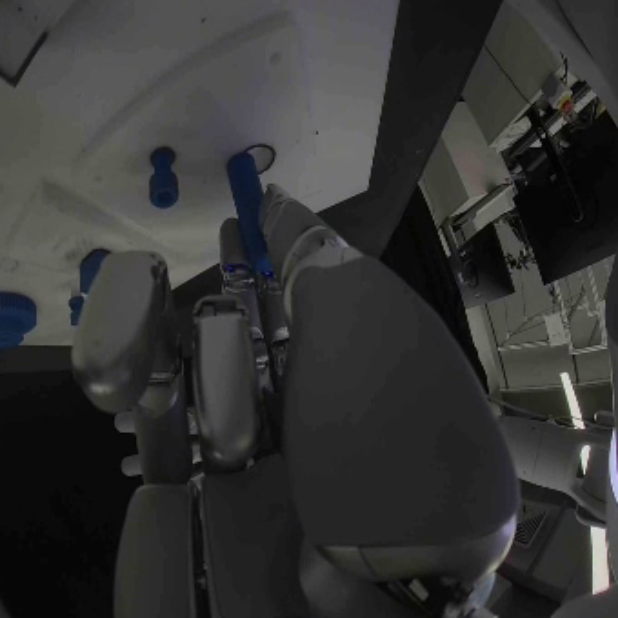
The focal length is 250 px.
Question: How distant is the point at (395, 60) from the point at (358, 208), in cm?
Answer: 16.0 centimeters

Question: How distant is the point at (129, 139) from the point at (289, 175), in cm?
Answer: 9.9 centimeters

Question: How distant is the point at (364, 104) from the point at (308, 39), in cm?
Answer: 5.8 centimeters

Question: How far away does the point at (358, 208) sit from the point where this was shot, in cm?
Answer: 25.9 centimeters

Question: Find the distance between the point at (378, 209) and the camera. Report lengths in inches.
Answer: 11.3 inches

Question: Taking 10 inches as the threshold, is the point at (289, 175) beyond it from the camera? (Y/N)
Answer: N

